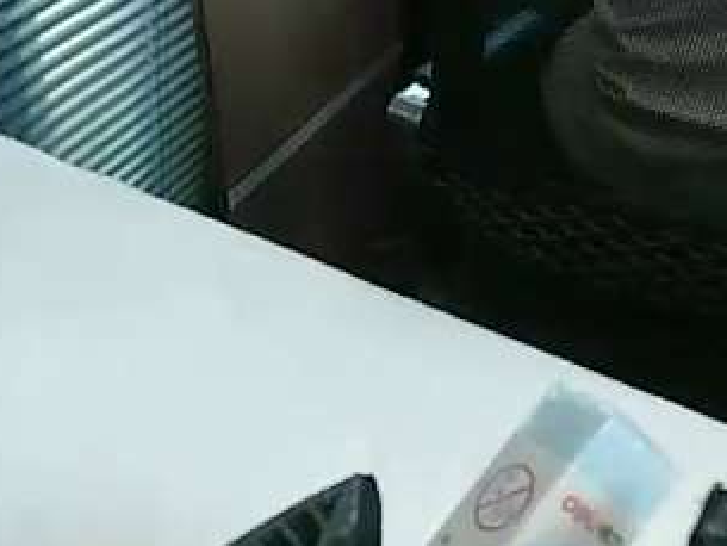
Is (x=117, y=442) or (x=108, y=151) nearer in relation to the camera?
(x=117, y=442)

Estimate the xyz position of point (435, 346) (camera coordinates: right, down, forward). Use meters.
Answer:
(0.032, 0.033, 0.479)

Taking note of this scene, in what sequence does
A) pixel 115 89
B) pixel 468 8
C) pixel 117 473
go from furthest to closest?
pixel 115 89 > pixel 468 8 > pixel 117 473

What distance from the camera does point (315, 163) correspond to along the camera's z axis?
1.39 m

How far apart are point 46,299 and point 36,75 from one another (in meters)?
0.62

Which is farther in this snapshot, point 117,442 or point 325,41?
point 325,41

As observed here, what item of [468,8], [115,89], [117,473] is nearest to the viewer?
[117,473]

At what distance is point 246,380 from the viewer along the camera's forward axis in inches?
17.89

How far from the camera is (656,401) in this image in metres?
0.47

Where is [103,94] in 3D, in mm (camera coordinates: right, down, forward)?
(-263, -181, 1135)

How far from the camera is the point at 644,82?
0.76 metres

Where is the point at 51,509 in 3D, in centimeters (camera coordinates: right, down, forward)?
(-11.4, 8.7, 40.1)

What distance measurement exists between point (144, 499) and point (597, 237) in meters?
0.45

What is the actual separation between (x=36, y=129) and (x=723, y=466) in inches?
31.53

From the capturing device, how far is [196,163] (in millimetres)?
1316

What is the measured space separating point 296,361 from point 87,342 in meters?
0.09

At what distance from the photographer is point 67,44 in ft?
3.51

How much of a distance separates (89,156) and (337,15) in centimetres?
38.5

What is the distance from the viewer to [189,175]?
1.31 m

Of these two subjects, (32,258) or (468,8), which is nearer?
(32,258)

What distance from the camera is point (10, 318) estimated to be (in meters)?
0.47

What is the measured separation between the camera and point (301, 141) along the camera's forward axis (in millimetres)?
1363

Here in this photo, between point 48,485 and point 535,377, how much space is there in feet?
0.67
